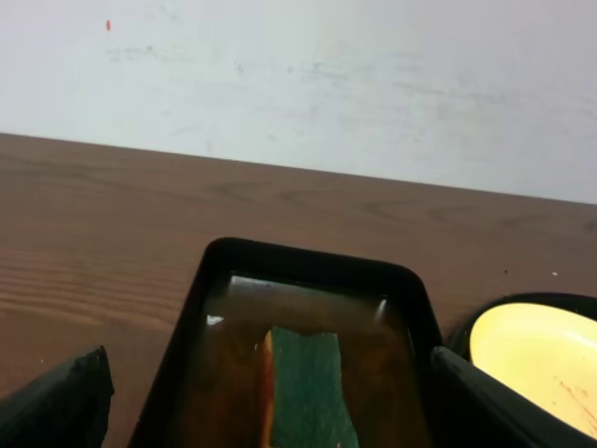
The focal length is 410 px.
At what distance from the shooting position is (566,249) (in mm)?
533

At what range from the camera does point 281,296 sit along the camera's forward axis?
357mm

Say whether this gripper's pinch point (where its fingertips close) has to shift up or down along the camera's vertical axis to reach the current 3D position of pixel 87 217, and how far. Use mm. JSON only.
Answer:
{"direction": "up", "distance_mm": 41}

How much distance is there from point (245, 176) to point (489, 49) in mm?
361

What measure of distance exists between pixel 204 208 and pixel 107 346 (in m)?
0.218

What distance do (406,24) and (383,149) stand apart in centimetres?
16.9

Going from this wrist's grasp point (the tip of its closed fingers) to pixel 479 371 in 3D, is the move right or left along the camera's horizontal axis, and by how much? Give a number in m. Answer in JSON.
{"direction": "right", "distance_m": 0.044}

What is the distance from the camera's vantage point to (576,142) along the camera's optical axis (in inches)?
24.62

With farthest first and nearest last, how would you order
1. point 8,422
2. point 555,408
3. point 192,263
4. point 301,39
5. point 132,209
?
point 301,39 → point 132,209 → point 192,263 → point 555,408 → point 8,422

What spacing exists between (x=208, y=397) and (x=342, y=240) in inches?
9.77

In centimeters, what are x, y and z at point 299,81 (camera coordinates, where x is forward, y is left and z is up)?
(54.5, 0.0, 19.2)

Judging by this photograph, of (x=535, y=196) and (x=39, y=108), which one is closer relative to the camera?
(x=39, y=108)

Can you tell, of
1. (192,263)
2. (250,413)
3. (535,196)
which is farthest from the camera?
(535,196)

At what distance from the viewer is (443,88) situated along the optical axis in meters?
0.567

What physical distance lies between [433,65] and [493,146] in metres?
0.160

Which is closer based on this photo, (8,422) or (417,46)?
(8,422)

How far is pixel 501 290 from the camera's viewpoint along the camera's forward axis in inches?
17.00

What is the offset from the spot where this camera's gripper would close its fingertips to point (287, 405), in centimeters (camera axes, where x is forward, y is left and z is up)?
(14.3, -0.2, -7.3)

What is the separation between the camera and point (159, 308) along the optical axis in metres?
0.324

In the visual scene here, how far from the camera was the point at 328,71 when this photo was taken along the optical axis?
0.542 m

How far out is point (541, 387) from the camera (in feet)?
1.041

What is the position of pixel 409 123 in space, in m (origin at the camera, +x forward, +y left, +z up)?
(0.589, -0.157, 0.143)

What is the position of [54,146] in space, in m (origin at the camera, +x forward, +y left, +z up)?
(0.543, 0.345, 0.110)

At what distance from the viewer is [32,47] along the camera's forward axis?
0.498 meters

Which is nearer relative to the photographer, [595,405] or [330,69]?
[595,405]

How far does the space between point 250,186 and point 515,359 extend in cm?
35.0

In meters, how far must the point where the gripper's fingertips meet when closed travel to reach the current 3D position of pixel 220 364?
0.207
